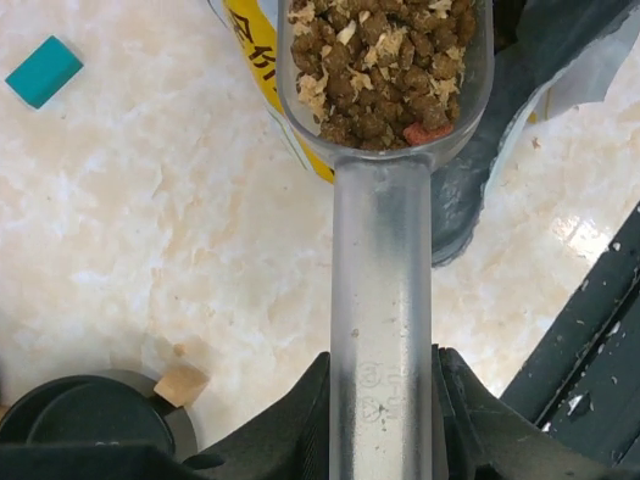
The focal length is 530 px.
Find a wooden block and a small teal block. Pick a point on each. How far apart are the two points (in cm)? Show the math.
Wooden block: at (182, 383), depth ≈ 36.2 cm
Small teal block: at (49, 67), depth ≈ 39.0 cm
Offset across the image ≈ 25.7 cm
Depth offset = 39.0 − 36.2 = 2.8 cm
Total distance = √(offset across the image² + depth offset²) = √(25.7² + 2.8²) = 25.9 cm
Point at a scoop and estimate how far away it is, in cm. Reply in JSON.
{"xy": [379, 456], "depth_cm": 11.9}
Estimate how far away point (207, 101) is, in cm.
40.5
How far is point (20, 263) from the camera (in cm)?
39.9
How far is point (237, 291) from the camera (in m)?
0.402
